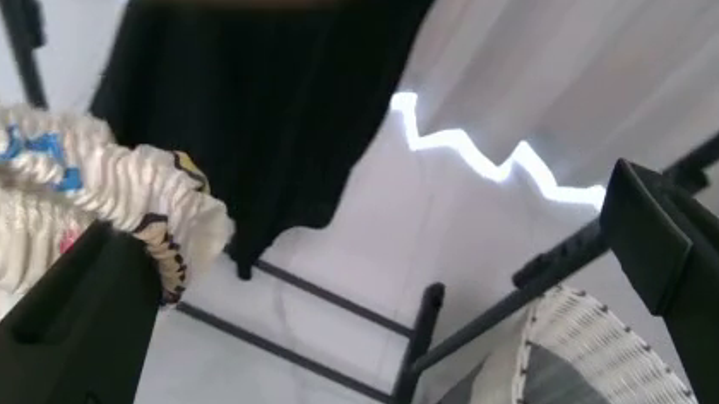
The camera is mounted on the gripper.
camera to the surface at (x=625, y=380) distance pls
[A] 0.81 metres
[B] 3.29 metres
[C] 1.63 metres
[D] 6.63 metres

[A]

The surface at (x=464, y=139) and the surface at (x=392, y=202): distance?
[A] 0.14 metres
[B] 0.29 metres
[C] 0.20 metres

[B]

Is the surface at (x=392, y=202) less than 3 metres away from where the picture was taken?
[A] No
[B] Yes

[B]

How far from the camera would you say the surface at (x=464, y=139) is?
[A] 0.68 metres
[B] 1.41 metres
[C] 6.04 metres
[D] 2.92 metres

[B]

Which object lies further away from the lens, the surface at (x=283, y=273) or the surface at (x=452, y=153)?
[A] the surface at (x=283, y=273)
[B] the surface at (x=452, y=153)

[B]

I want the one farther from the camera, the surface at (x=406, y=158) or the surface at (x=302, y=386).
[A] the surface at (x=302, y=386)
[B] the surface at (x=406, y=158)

[B]

